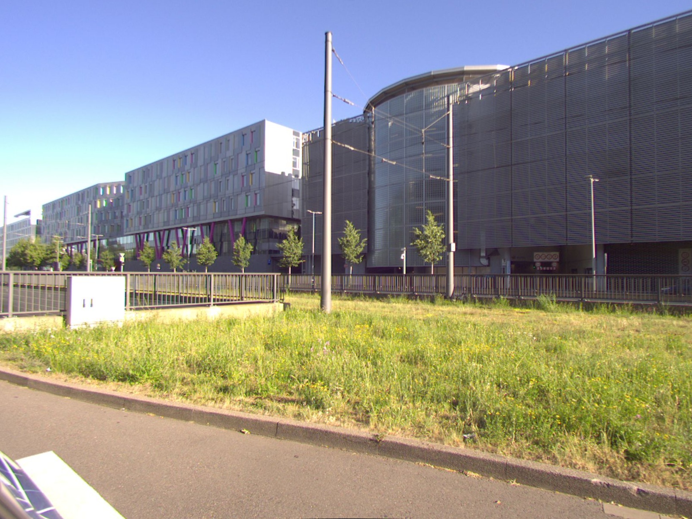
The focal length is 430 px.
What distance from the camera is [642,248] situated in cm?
3895

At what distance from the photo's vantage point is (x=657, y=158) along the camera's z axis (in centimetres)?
3660

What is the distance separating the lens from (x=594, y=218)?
1572 inches

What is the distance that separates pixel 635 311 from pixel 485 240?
32.6 meters

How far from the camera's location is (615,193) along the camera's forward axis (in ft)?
127

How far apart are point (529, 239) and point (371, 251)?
21044mm

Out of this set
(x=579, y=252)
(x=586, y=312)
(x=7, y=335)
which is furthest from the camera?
(x=579, y=252)

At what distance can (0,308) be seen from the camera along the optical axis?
30.8ft

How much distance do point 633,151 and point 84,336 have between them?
4368 cm

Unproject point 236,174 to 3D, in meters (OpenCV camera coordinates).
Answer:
(-20.19, -15.24, 80.19)

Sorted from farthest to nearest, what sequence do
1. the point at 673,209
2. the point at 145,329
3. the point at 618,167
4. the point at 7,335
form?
1. the point at 618,167
2. the point at 673,209
3. the point at 145,329
4. the point at 7,335

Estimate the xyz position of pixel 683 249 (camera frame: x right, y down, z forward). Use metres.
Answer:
(30.59, -0.86, 38.65)

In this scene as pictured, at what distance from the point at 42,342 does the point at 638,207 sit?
44.6 metres

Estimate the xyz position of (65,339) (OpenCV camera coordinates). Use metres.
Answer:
(-5.51, 1.52, 8.55)

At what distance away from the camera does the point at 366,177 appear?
60.3 m

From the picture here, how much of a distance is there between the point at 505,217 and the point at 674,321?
34074 millimetres

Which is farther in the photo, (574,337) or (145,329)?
(145,329)

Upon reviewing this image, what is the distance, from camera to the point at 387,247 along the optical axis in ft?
180

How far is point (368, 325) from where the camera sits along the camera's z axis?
9.78m

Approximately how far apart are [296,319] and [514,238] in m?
38.1

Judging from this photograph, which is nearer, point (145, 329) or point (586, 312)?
point (145, 329)

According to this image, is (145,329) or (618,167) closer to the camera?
(145,329)

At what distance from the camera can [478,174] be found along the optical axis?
47673 millimetres
